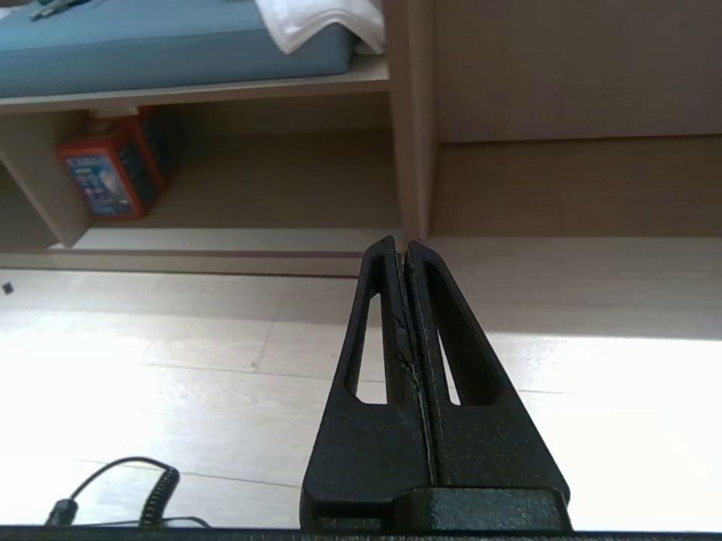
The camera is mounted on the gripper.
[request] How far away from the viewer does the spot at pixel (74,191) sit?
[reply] 1137mm
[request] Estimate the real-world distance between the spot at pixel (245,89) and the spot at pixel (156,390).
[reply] 567mm
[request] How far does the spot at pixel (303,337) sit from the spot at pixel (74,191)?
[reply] 665mm
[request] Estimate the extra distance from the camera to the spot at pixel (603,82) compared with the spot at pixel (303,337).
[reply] 221mm
